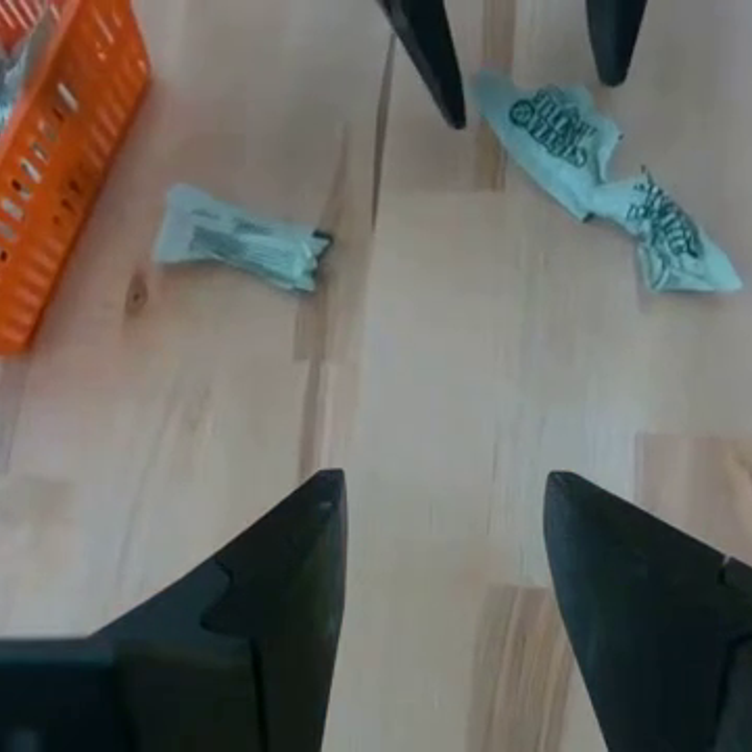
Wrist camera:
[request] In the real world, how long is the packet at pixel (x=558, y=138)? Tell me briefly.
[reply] At its longest, the packet at pixel (x=558, y=138) measures roughly 1.9 in.
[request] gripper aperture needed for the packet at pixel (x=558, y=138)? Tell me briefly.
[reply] The packet at pixel (x=558, y=138) measures 1.3 in across.
